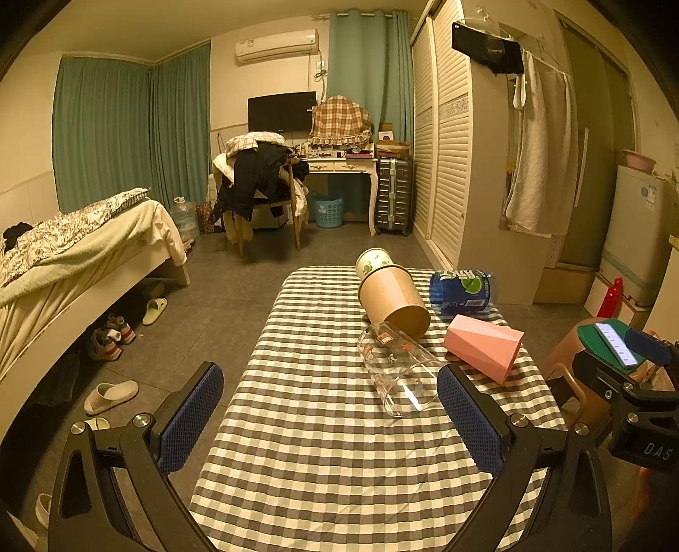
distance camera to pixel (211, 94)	2.239 metres
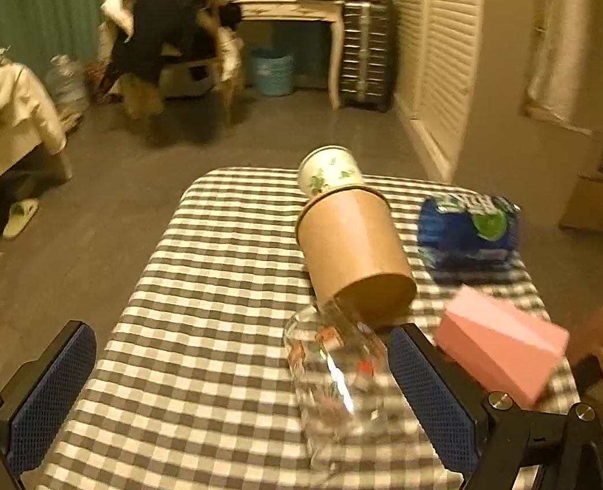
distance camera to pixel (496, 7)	0.816 metres
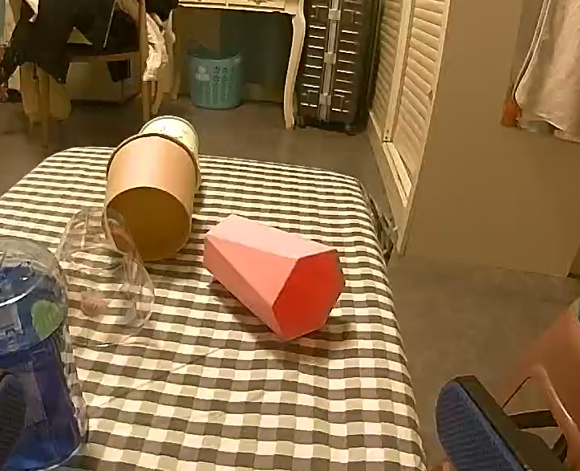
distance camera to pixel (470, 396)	0.097 metres
